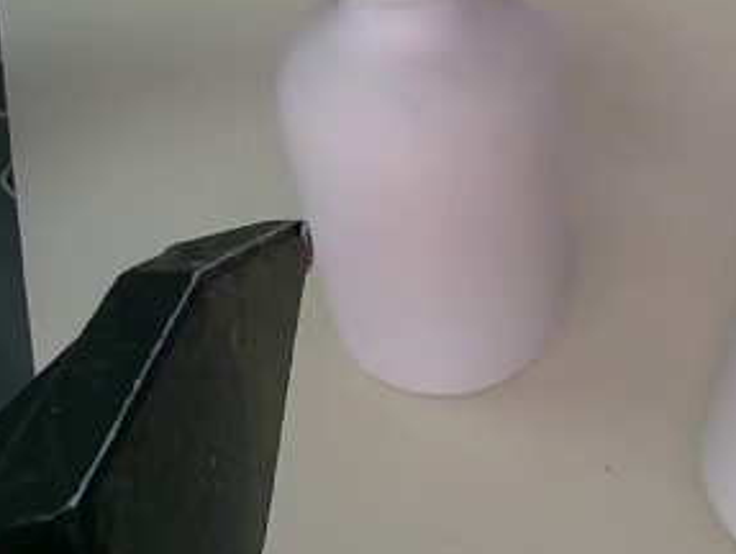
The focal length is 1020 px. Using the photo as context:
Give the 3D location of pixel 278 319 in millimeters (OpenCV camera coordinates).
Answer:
(-8, 4, 98)

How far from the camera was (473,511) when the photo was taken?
0.287 meters

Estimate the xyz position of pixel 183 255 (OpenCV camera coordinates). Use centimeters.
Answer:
(-1.5, -0.2, 8.7)

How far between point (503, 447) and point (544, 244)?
0.061 meters

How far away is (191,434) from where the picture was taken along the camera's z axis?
76 mm

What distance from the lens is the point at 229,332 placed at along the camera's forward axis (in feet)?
0.275

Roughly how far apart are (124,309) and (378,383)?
24.4 centimetres

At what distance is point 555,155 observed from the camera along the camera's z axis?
26.8 cm

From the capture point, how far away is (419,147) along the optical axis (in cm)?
24.5

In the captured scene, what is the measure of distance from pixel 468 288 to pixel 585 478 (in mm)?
65

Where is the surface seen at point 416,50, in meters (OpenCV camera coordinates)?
(0.011, -0.053, 0.232)

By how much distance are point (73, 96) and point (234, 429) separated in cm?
37.2

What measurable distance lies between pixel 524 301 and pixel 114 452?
0.234 m

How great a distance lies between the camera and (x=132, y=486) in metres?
0.067

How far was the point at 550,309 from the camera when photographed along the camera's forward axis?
30.8cm

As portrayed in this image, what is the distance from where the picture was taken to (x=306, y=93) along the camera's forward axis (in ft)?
0.822

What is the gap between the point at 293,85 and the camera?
0.254 m
